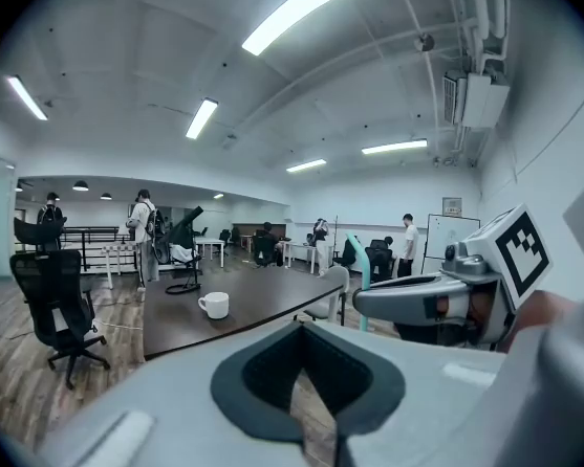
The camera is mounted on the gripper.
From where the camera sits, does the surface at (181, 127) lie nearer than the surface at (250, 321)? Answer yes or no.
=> no
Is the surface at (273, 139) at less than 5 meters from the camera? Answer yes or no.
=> yes
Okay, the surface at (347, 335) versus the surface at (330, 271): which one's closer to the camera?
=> surface at (347, 335)
